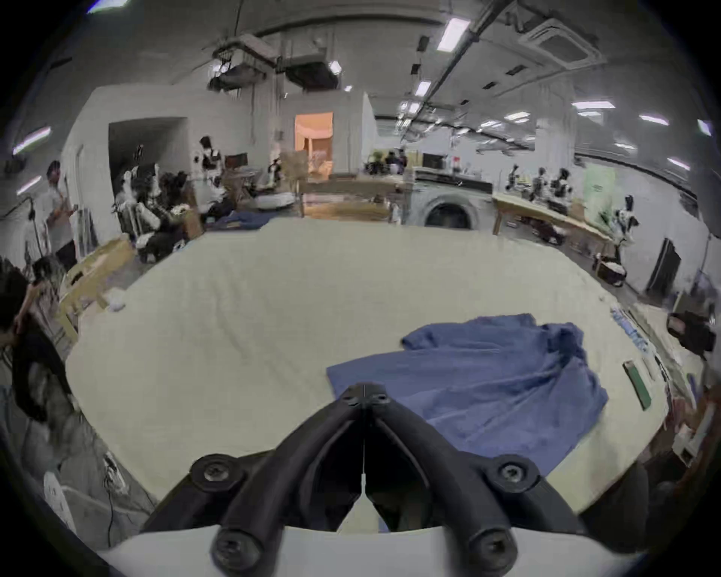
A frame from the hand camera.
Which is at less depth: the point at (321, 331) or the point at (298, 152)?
the point at (321, 331)
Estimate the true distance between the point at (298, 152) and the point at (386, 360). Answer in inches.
59.5 inches
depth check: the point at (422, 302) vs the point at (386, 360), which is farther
the point at (422, 302)
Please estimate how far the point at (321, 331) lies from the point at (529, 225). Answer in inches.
207.2 inches
